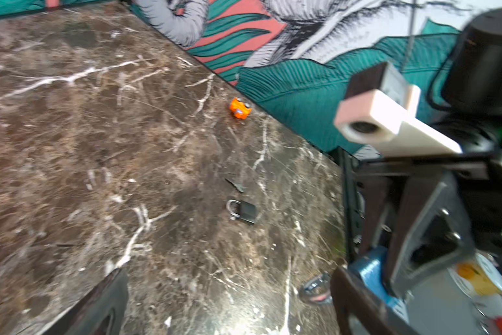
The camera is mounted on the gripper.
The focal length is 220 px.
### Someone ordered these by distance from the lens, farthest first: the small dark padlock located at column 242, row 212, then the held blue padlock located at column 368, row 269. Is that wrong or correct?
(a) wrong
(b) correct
(b) correct

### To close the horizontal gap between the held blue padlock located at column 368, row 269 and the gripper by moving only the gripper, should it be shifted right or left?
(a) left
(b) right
(b) right

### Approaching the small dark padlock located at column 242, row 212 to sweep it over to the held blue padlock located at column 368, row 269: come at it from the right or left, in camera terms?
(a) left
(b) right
(a) left

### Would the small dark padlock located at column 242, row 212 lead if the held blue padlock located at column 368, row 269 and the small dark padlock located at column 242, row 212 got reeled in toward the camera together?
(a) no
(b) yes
(a) no

